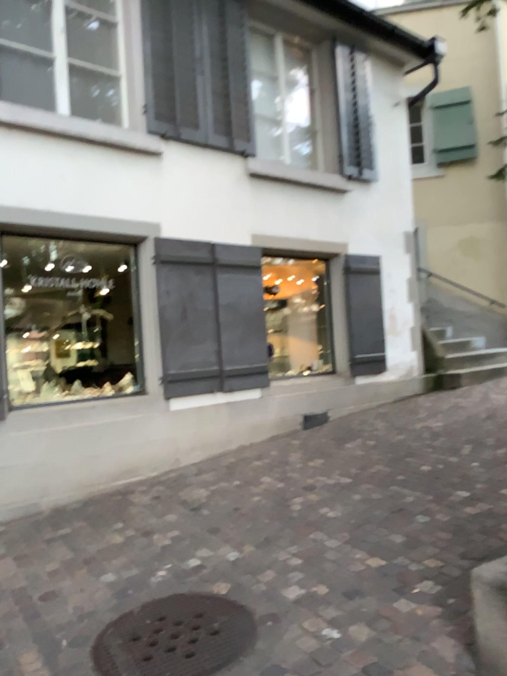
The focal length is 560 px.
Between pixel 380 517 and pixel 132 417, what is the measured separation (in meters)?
2.24

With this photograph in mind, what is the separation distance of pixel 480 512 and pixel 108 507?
2.55 meters

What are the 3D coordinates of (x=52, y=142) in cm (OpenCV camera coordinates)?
(-157, -148, 441)

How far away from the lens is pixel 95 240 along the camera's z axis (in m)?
4.80

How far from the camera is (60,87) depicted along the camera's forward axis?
4336 mm

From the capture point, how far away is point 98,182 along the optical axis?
183 inches

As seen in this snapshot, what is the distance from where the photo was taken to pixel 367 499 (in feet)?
12.6

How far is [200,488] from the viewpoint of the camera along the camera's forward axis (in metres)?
4.35

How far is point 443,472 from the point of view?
4113 mm

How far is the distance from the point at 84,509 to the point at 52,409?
795 mm

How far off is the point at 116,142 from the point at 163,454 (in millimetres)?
2654

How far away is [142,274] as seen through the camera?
16.0 feet

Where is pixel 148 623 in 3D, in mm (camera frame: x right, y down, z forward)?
(-471, 1319, 2533)

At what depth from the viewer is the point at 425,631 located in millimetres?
2297

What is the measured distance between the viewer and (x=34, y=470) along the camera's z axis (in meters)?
4.19

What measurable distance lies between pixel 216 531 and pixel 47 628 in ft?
4.05

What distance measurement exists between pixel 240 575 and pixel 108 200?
316 centimetres

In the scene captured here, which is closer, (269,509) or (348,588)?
(348,588)

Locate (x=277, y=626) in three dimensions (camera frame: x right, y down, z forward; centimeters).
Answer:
(11, 127, 241)
